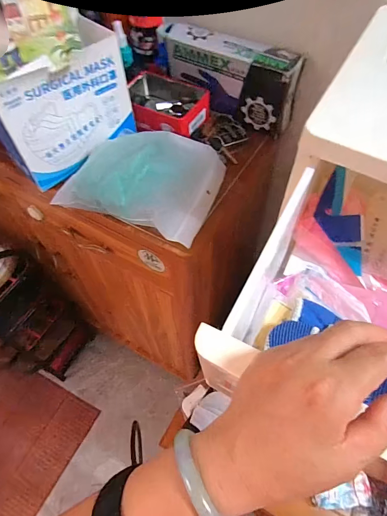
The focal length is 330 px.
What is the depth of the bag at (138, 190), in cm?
49.8
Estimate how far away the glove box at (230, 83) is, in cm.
60.6
